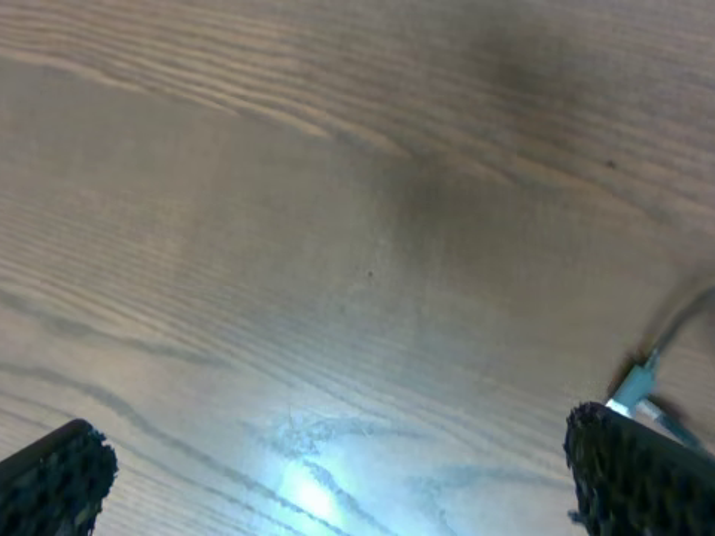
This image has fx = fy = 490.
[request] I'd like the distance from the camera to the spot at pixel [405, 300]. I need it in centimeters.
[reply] 33.8 cm
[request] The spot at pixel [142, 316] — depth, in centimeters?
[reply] 35.4 cm
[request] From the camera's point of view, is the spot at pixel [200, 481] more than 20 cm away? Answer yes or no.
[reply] yes
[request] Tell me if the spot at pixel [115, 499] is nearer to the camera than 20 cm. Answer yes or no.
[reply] no
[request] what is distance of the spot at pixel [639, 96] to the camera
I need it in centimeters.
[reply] 34.3 cm
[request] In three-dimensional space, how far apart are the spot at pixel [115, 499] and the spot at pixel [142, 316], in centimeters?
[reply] 13.3 cm
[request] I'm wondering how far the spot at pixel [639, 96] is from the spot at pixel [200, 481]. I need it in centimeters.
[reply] 40.8 cm
